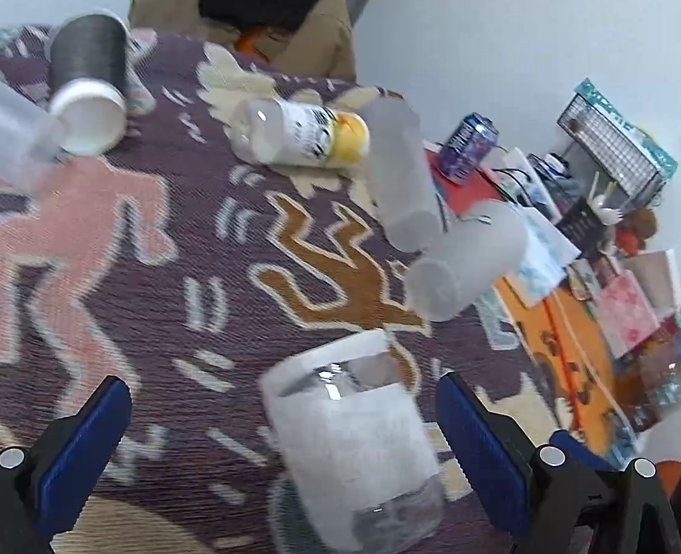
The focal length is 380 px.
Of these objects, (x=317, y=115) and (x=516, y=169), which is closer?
(x=317, y=115)

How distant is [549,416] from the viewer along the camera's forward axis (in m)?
0.335

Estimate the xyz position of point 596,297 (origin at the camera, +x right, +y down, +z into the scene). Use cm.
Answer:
(52.4, 4.2, 64.4)

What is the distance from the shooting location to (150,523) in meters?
0.133

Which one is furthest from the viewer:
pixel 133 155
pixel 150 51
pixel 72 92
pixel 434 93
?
pixel 434 93

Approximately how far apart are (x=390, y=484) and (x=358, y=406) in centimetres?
3.8

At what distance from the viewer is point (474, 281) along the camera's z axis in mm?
321

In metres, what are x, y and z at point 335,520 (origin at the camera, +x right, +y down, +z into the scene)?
(0.002, 0.107, 0.143)

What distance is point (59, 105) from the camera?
0.637 ft

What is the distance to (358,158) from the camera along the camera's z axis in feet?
1.233

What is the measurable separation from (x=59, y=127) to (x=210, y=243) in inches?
5.66

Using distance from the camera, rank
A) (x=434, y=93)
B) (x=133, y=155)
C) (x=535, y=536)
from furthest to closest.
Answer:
1. (x=434, y=93)
2. (x=133, y=155)
3. (x=535, y=536)

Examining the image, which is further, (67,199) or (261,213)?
(261,213)

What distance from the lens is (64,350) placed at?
0.513ft

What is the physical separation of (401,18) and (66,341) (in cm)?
165.9

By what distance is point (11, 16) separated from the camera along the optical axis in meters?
0.816

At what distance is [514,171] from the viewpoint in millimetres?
741

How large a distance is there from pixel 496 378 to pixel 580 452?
0.403 feet

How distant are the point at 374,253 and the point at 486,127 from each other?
1.098ft

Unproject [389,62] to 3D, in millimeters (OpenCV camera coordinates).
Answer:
(234, -885, 1402)

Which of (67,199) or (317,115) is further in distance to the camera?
(317,115)

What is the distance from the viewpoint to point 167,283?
8.58 inches

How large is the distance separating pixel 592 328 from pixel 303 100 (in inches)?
24.52
